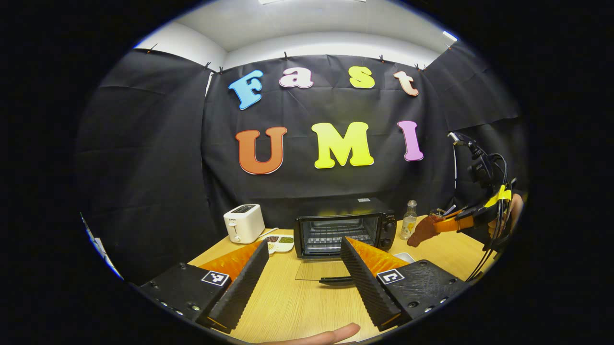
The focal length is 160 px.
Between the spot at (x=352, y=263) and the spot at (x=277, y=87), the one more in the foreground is the spot at (x=352, y=263).
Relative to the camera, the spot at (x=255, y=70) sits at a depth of eighty-one centimetres.
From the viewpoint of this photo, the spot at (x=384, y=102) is seventy-five centimetres away.
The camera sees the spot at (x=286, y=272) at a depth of thirty-nine centimetres.
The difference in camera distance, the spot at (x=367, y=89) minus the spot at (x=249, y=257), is sixty-eight centimetres.
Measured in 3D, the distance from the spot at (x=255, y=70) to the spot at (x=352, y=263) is one hundred twenty-four centimetres.
